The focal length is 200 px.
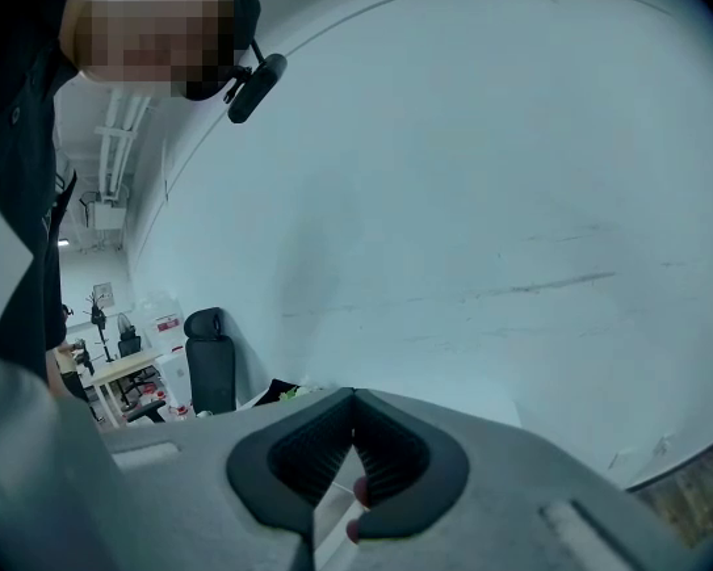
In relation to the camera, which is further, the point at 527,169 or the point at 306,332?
the point at 306,332

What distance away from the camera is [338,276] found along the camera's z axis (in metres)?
0.587

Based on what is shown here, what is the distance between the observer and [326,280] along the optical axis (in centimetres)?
60.8

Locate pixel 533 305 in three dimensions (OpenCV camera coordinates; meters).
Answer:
(0.412, 0.042, 0.369)

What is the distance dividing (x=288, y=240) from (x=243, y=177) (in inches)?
15.38

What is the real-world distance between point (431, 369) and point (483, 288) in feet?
0.846

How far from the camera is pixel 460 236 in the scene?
1.402 ft

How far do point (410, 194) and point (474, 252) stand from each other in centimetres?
20.8

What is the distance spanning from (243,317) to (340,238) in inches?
24.36

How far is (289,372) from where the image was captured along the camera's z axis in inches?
29.86

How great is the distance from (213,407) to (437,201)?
1347mm

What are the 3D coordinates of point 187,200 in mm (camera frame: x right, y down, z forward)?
(-1077, -556, 993)

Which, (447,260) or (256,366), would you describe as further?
(256,366)

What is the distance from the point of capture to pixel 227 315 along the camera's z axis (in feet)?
2.988

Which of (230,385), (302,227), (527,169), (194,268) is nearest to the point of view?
(527,169)

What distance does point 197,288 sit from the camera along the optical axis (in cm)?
104.6

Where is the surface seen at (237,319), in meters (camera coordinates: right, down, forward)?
(-0.582, 0.162, 0.875)

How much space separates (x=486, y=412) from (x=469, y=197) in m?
0.571

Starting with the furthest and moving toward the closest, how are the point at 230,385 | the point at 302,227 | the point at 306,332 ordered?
the point at 230,385
the point at 306,332
the point at 302,227

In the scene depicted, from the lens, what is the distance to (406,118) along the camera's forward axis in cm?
42.7

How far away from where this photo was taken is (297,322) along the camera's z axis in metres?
0.690

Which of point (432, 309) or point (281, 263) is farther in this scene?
point (281, 263)

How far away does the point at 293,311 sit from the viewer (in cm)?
69.1
